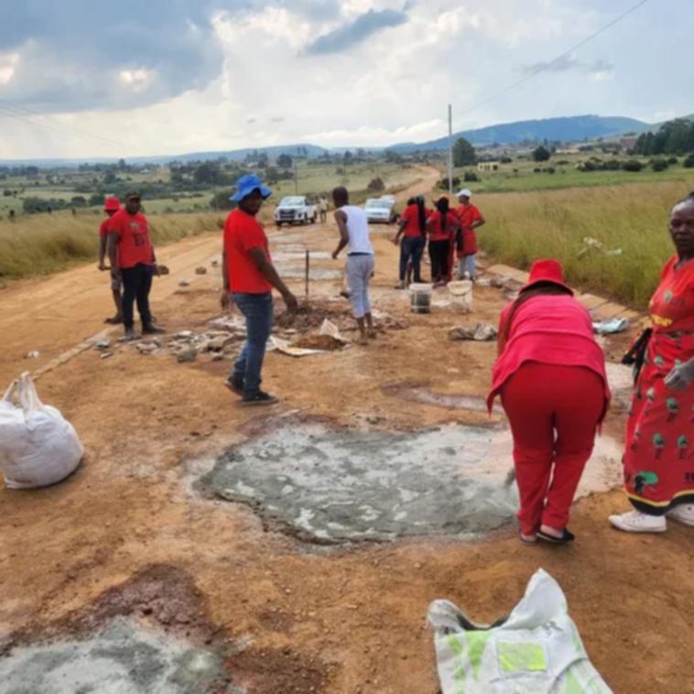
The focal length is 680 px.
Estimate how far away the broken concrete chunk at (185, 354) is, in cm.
719.1
